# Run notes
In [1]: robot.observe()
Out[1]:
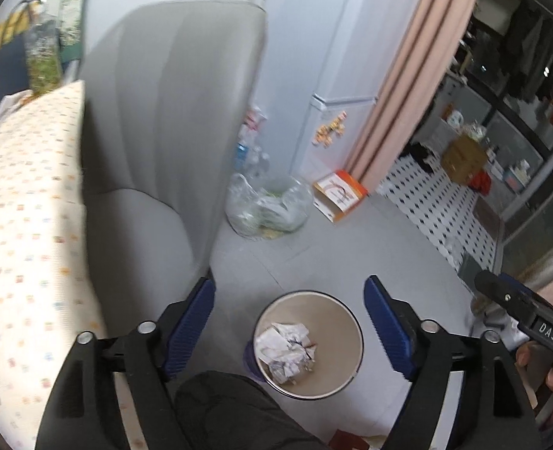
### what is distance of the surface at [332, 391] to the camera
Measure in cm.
38.1 centimetres

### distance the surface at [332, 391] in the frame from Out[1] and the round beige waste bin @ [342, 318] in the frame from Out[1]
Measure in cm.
17.8 centimetres

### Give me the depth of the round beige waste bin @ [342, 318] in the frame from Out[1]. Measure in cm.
51.0 centimetres

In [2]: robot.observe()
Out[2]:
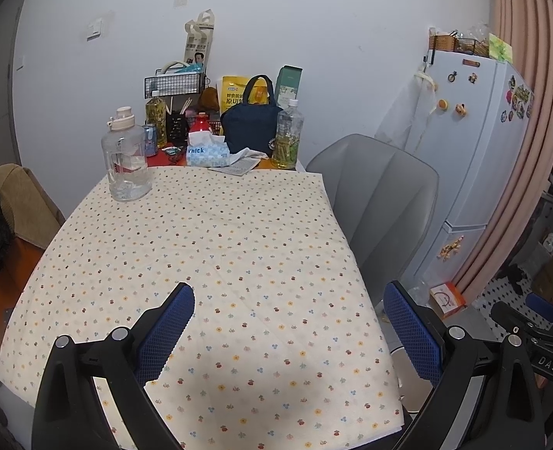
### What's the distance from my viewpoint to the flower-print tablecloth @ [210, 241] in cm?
44.9 centimetres

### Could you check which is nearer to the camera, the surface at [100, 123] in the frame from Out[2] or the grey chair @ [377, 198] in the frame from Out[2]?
the grey chair @ [377, 198] in the frame from Out[2]

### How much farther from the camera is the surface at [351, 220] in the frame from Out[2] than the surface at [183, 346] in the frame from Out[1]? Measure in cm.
72.3 centimetres

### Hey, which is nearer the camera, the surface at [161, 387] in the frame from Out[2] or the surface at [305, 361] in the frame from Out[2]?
the surface at [161, 387] in the frame from Out[2]

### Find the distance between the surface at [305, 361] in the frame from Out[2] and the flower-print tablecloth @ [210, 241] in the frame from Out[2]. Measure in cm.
28.0 centimetres

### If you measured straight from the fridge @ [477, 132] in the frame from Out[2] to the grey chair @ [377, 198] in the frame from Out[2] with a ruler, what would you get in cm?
63.8 centimetres

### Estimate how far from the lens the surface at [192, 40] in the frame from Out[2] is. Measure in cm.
72.3 centimetres

